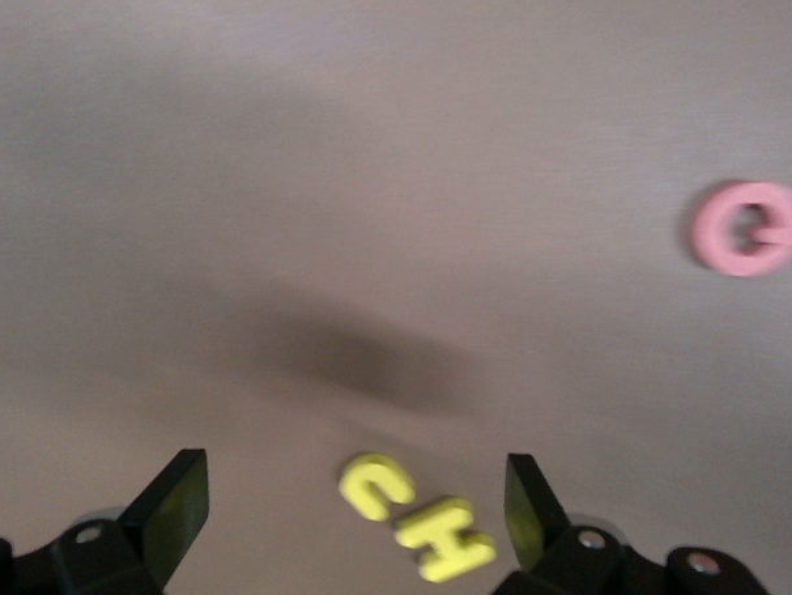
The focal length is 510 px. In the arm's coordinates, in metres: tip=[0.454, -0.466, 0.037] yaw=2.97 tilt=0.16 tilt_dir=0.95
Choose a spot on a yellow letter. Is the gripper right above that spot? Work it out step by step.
Yellow letter: pixel (373, 483)
Going straight down, the gripper lands at: (372, 412)
Gap right in the image ≈ 0.000 m
Gap up in the image ≈ -0.033 m
Image right, in the arm's axes = (cos(yaw), sin(yaw)) = (cos(2.97), sin(2.97)) = (-0.985, 0.171)
Image up, in the arm's axes = (-sin(yaw), cos(yaw)) = (-0.171, -0.985)
Move = gap right * image right + gap up * image up = 0.000 * (-0.985, 0.171) + (-0.033) * (-0.171, -0.985) = (0.006, 0.033) m
Target = tip + move = (0.454, -0.466) + (0.006, 0.033) = (0.460, -0.433) m
Distance to move = sqrt(0.006^2 + 0.033^2) = 0.034 m
Lined up (within 0.02 m)? 0.034 >= 0.02, so no
